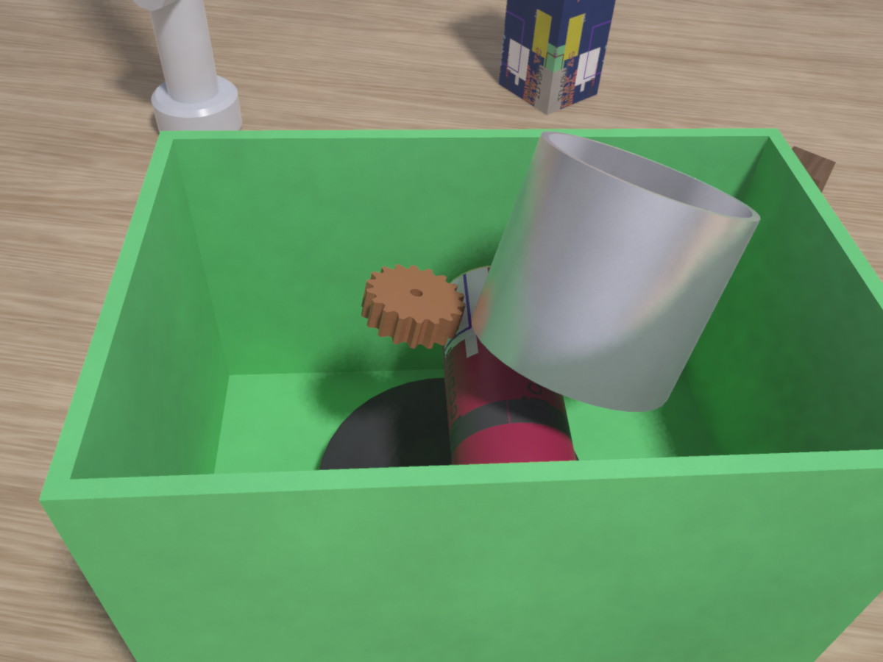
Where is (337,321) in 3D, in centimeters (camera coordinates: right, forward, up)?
(-6.1, 45.7, 0.5)

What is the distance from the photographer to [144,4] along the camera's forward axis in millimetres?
579

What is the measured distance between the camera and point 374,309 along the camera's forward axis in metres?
0.341

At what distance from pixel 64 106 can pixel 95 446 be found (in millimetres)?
547

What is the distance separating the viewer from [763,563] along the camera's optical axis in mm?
292

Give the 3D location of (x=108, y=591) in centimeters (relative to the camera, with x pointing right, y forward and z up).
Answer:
(-11.5, 27.2, -9.0)

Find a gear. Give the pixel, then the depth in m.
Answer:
(413, 306), 0.344 m

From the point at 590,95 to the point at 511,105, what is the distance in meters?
0.078

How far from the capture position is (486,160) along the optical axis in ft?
1.262

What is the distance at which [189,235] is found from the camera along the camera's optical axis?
1.282ft

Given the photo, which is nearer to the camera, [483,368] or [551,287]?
[551,287]

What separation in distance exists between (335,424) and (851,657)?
29.1cm

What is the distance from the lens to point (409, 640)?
0.319 meters

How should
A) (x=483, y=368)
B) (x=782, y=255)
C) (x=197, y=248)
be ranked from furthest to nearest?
(x=197, y=248) → (x=782, y=255) → (x=483, y=368)

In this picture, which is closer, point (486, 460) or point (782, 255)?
point (486, 460)

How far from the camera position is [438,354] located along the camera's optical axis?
0.483 m

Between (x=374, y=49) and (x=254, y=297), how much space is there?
0.445 metres

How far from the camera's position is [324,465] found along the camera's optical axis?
41.9 cm
